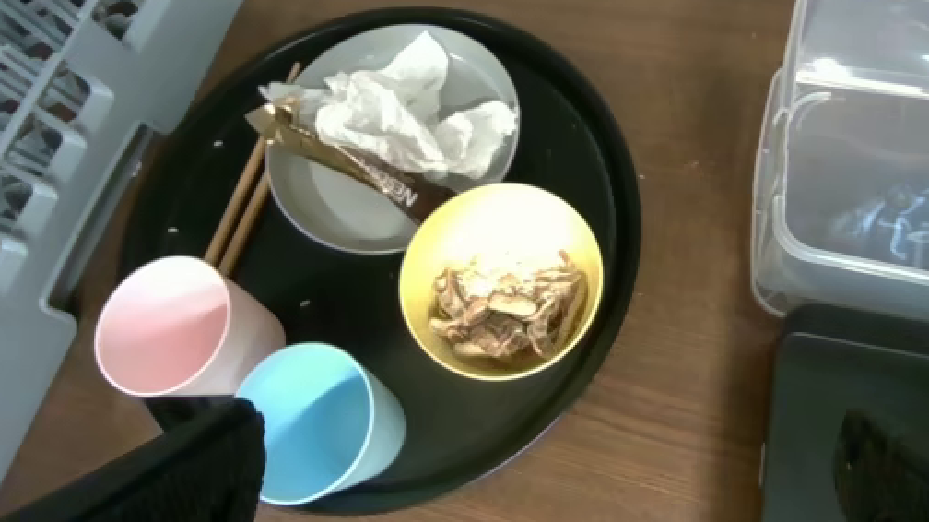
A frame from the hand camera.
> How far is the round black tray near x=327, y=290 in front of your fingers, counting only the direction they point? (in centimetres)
27.9 centimetres
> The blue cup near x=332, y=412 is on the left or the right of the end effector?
left
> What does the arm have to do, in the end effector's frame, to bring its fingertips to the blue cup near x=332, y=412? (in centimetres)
12.9 centimetres left, 18.4 centimetres down, 20.4 centimetres forward
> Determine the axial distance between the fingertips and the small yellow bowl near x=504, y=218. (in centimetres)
27.7 centimetres
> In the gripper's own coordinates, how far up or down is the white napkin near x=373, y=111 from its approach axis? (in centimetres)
2.9 centimetres down
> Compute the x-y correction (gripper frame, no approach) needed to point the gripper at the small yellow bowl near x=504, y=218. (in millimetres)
29 millimetres left, 90 millimetres down
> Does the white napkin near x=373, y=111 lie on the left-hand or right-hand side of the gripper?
left
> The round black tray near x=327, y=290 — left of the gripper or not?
yep
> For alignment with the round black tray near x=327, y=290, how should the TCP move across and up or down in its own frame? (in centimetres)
15.2 centimetres left, 14.6 centimetres down
